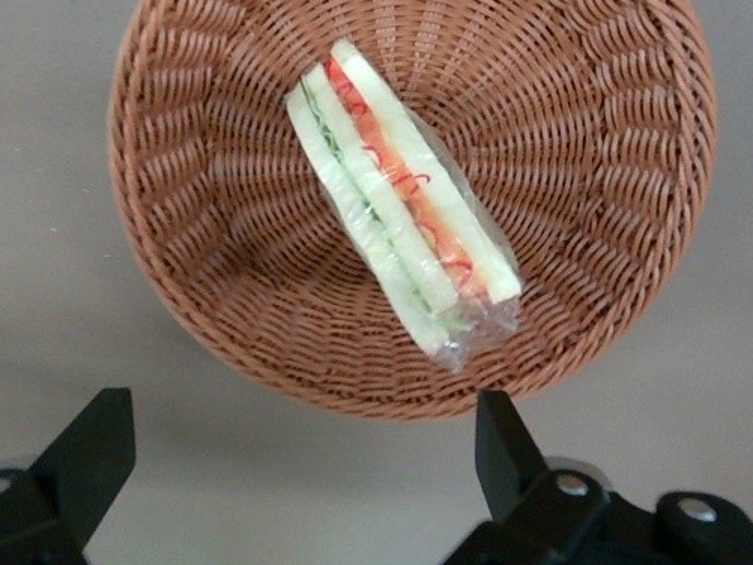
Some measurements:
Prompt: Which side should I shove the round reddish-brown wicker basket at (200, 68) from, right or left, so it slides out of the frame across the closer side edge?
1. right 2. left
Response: 1. right

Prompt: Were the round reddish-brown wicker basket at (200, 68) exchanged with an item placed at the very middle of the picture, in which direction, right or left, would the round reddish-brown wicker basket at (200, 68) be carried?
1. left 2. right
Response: 2. right

